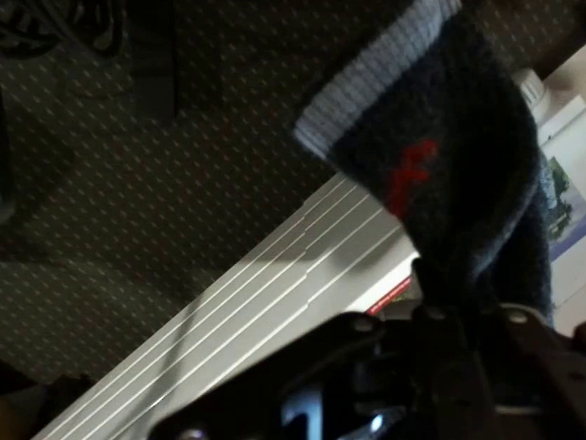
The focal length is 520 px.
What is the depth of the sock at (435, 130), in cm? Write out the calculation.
True span ≈ 8.4 cm
Opposite edges: (362, 49), (547, 256)
Span in pixels = sqrt((547 - 362)^2 + (256 - 49)^2) = 278 px
Depth = focal length * true span / span in pixels = 520 * 8.4 / 278 = 15.7 cm
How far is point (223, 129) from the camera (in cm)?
99.9
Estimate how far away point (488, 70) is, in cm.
14.5
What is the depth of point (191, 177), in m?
1.026
